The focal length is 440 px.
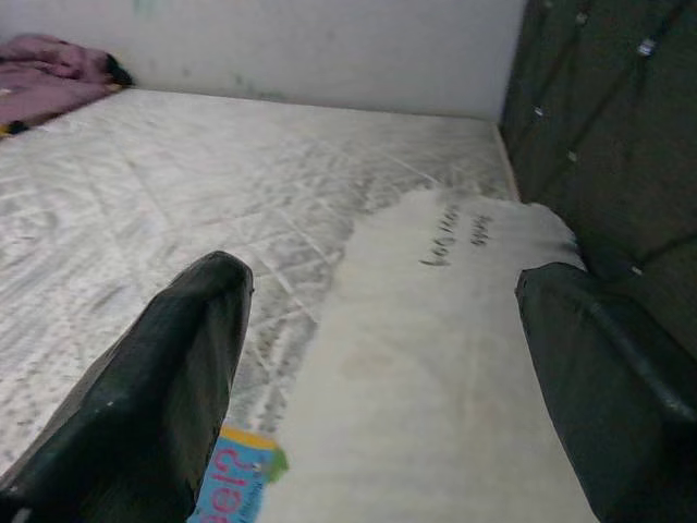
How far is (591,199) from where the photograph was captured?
579mm

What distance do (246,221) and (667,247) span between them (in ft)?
2.17

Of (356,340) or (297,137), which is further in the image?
(297,137)

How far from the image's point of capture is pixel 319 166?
3.467 feet

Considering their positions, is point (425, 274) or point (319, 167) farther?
point (319, 167)

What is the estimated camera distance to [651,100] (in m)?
0.47

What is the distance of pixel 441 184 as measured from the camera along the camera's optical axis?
3.248 feet

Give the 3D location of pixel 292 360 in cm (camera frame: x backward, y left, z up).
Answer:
(-58.2, 7.5, -13.5)

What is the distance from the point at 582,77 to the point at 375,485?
25.71 inches

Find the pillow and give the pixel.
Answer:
[453,245]

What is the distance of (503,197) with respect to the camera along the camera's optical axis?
3.095 ft

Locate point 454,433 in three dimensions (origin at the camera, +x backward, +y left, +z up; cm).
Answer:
(-32.7, -7.8, -13.0)

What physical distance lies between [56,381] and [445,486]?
1.588 ft

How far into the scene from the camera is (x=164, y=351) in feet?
0.21

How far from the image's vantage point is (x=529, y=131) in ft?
3.06

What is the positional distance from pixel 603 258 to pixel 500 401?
10.88 inches

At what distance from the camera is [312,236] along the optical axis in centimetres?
81.4

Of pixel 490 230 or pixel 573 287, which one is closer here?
pixel 573 287
